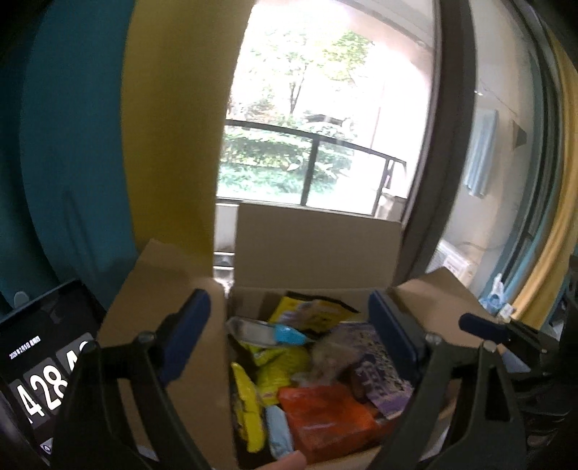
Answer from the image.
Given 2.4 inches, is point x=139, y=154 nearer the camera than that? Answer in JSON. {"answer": false}
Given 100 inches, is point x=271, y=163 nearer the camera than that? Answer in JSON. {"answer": true}
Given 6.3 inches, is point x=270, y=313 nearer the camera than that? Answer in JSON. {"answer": false}
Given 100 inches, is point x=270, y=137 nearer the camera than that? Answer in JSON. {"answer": true}
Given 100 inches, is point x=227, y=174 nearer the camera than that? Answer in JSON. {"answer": true}
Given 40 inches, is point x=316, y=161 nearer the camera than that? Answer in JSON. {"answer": false}
